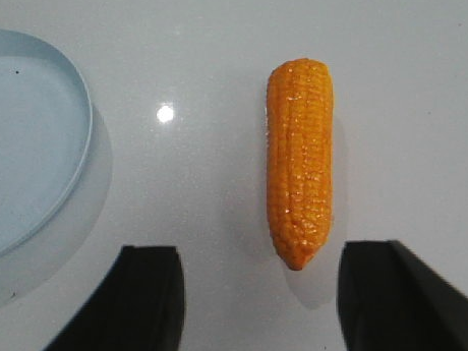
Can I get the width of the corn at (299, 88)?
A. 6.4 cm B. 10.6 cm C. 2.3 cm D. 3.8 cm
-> D.
